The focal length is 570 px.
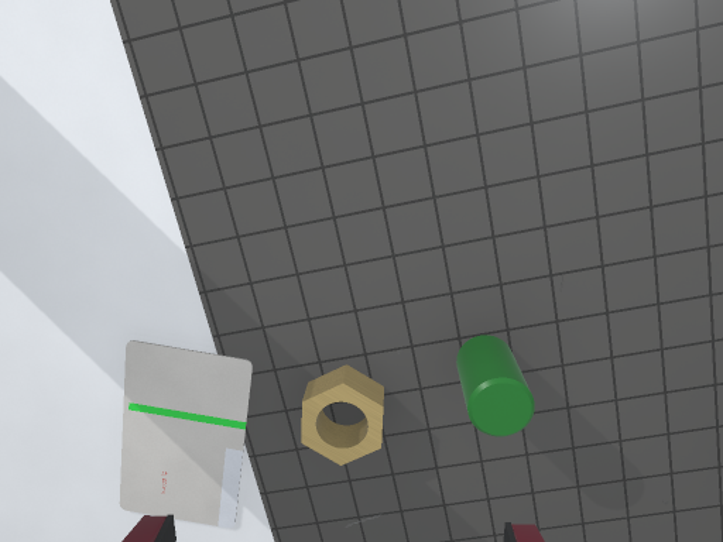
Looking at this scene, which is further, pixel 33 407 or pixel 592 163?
pixel 33 407

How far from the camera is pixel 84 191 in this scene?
22.2 centimetres

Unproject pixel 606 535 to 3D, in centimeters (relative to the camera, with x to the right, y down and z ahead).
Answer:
(10.9, 11.8, 25.2)

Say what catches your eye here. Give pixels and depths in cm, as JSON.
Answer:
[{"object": "cylinder", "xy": [493, 387], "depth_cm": 19.1}, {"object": "card", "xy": [184, 432], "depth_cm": 24.9}, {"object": "nut", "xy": [338, 435], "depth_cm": 23.6}]

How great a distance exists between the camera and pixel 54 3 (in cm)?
20.4

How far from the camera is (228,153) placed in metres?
0.214

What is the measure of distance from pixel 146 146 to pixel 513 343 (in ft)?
0.536

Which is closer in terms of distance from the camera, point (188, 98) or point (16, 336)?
point (188, 98)

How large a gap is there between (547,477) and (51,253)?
22.8cm

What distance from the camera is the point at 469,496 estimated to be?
25.0 cm

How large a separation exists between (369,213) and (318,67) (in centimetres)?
5.6

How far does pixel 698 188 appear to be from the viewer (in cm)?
20.8

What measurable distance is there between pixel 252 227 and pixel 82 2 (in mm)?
100

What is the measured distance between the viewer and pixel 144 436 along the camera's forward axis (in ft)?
0.821

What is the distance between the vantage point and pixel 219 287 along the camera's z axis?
229 mm

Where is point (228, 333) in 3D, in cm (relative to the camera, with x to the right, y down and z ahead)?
(-5.5, 2.6, 23.5)

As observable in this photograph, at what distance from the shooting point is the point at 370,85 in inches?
8.05

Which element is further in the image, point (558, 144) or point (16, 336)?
point (16, 336)
